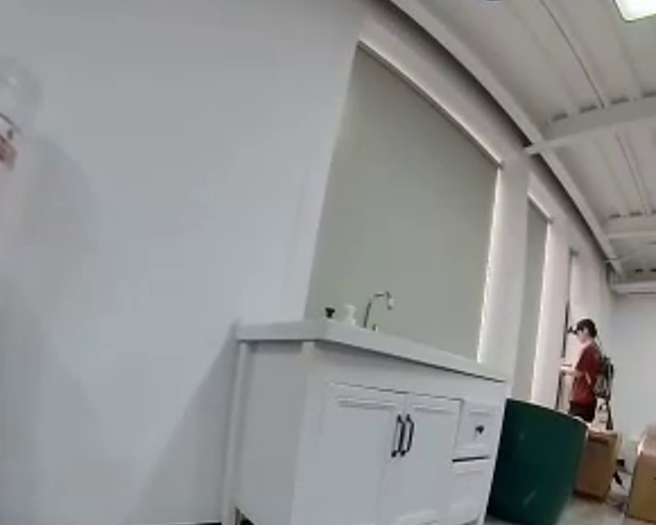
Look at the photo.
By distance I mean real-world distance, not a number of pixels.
Query: Tell me the distance between the spot at <462, 444> and the spot at <66, 354>.
Result: 1330 mm
Query: How far is the spot at <333, 505> located from the spot at <611, 308>?
Result: 5108 mm
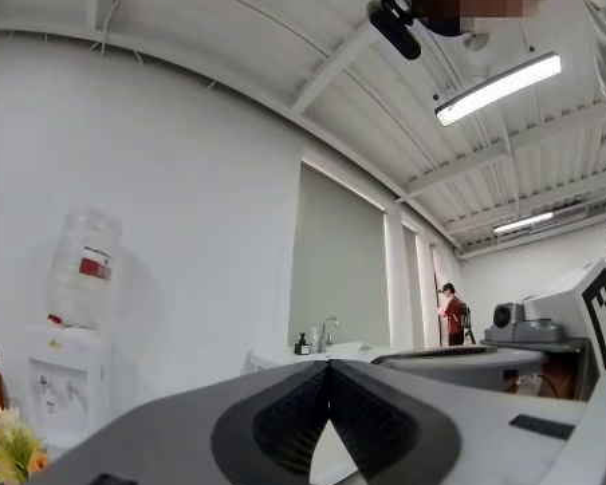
Query: Tell me the distance between the spot at <263, 255> and the spot at <374, 135>.
Result: 1871 mm
Query: How far is the spot at <272, 74> located from the spot at <459, 236>?
Result: 4687 mm
